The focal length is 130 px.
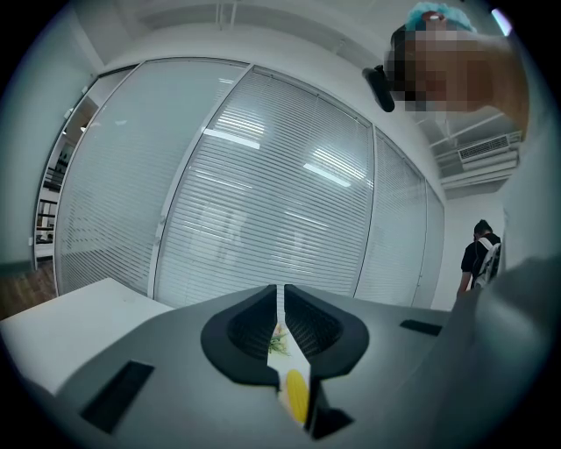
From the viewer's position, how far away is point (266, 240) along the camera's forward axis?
0.599m

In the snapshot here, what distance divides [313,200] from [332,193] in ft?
0.456

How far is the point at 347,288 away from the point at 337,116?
3.944 feet

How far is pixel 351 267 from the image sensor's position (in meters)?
0.736

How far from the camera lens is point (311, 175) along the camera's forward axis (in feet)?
2.232

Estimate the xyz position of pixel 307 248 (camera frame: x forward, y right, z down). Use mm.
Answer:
(656, 132, 127)

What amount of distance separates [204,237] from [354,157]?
1015 mm

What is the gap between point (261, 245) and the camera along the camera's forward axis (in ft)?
1.945

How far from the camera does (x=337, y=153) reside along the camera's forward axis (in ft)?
2.443

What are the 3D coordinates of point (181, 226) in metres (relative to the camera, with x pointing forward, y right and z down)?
(0.495, -0.435, 0.013)

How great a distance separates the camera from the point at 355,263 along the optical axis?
2.446 feet

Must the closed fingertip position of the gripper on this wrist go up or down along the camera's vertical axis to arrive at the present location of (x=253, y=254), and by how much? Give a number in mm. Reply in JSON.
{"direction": "down", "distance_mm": 87}

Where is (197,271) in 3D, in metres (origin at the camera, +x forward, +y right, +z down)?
(0.508, -0.368, 0.211)

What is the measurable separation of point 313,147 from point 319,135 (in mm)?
118

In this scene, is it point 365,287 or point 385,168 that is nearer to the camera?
point 365,287

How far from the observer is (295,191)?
0.650m

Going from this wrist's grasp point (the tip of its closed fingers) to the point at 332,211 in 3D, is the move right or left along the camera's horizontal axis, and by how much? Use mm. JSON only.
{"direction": "right", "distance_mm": 279}

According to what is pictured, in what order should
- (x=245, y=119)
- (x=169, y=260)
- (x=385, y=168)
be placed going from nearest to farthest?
(x=169, y=260) → (x=245, y=119) → (x=385, y=168)

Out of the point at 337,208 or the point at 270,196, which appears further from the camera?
the point at 337,208

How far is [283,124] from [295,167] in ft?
0.918

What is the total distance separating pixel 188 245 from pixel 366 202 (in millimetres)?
1049

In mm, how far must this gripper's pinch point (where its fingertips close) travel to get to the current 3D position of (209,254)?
533

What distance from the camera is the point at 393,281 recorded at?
2.814 ft

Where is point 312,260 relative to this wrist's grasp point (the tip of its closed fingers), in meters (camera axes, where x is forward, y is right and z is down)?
(0.552, 0.154, 0.140)

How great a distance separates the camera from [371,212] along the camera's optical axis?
2.584 ft

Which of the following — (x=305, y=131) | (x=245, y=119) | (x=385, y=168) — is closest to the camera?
(x=245, y=119)

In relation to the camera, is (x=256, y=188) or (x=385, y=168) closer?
(x=256, y=188)
